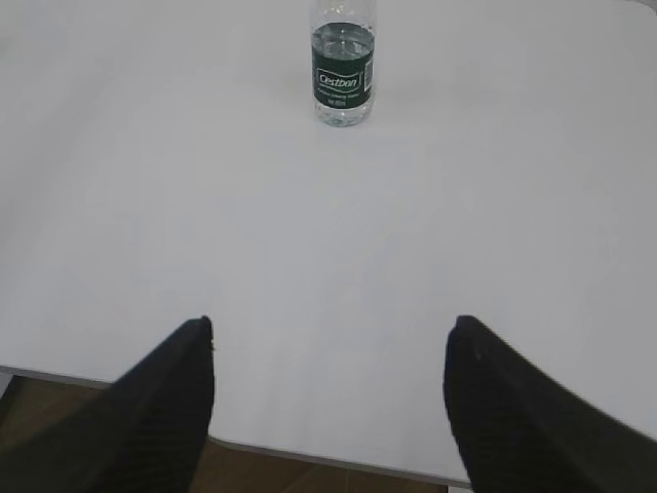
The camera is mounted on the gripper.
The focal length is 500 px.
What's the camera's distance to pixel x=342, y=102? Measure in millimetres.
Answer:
481 mm
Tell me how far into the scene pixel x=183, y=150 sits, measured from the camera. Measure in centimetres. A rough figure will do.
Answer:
49 cm
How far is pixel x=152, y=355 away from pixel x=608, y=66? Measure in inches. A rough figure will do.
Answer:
24 in
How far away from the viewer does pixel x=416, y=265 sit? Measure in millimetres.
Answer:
405 mm
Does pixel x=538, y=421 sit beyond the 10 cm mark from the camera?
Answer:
no
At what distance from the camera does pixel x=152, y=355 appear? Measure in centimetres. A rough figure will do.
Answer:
10 cm
